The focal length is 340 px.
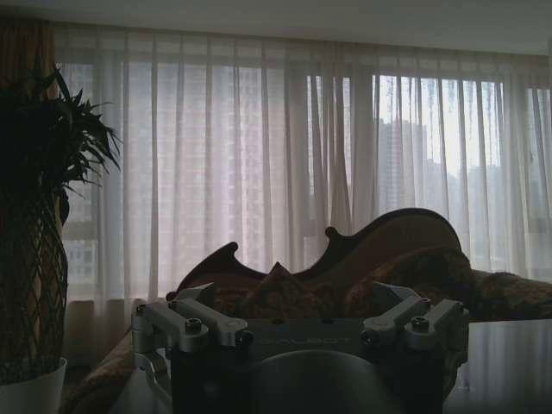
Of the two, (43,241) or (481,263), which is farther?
(481,263)

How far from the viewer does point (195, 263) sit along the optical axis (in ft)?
7.69

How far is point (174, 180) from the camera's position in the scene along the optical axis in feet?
7.70

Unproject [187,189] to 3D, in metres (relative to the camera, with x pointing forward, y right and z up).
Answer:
(2.357, -0.617, 0.145)

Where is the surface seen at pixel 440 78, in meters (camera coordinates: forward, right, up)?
(2.682, 1.308, 1.047)

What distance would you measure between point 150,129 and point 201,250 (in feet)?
2.97

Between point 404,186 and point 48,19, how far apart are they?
105.84 inches

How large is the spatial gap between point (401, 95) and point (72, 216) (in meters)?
2.56

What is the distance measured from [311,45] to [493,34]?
1.23 meters

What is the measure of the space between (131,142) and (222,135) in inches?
24.33

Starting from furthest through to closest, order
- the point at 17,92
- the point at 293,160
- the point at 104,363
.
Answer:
the point at 293,160 > the point at 17,92 > the point at 104,363

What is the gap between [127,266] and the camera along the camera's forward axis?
2.27 metres

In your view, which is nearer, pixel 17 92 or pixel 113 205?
pixel 17 92

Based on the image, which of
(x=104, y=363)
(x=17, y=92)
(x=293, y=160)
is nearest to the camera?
(x=104, y=363)

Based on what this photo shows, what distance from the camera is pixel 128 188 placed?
2302mm

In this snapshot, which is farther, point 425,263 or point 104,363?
point 425,263

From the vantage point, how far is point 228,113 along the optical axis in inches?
95.24

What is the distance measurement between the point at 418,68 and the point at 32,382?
3.11 meters

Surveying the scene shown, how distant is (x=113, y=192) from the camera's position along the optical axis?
228.9cm

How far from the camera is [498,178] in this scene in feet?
8.86

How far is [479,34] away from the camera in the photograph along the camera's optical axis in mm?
2271

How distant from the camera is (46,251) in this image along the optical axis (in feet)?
5.39

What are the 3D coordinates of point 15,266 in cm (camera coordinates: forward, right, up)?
(152.6, -118.7, -25.6)
